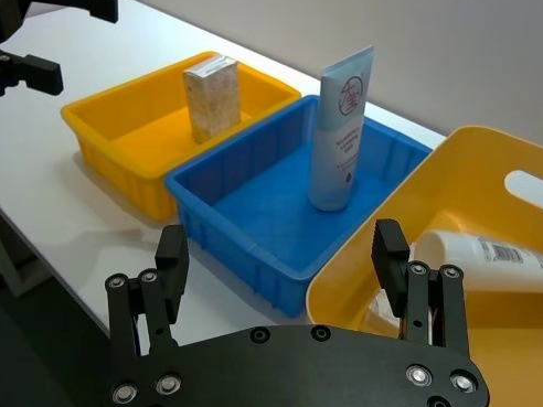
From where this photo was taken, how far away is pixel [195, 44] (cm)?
Depth: 78.4 centimetres.

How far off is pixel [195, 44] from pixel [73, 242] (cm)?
Approximately 47.2 centimetres.

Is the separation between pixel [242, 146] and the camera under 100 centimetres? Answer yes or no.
yes

